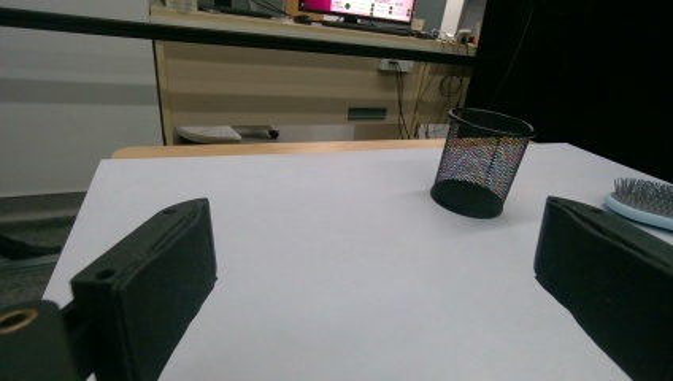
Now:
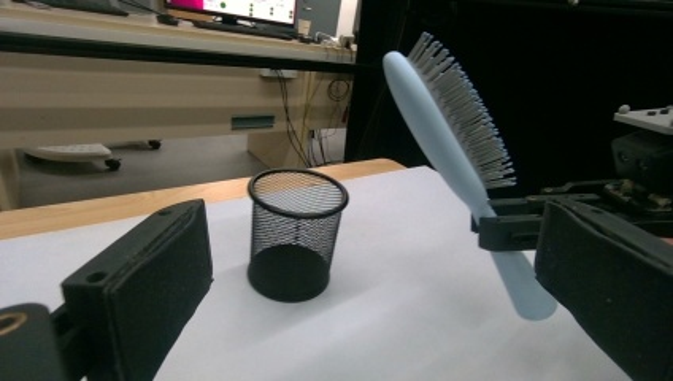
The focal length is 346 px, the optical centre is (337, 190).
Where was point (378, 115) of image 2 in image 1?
[494, 108]
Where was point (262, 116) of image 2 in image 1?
[376, 108]
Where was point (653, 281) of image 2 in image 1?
on the gripper
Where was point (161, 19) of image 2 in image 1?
[297, 20]
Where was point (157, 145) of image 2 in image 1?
[276, 134]
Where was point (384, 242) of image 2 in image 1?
[543, 192]
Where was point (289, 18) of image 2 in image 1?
[406, 16]
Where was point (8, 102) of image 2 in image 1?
[184, 88]
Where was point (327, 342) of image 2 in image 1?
[515, 246]
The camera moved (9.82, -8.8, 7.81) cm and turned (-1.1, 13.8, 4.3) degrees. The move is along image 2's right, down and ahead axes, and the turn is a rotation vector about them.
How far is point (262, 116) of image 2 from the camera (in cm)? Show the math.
Match in image 1: (376, 108)
Lens distortion: small
Without the rotation = (376, 108) rotated by (1.1, -13.8, -4.3) degrees = (286, 101)
Parallax in x = 286 − 262 = 24 px
Pixels from centre = 286 − 337 = -51 px
Depth = (focal length × move right − pixels from centre × move ahead) / parallax = (346 × 9.82 − (-51) × 7.81) / 24 = (3397.72 − (-398.31)) / 24 = 3796.03 / 24 = 158.2 cm
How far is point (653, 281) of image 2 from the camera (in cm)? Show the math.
Match in image 1: it moves with the camera, so can't triangulate
Estimated depth ≈ 6.1 cm
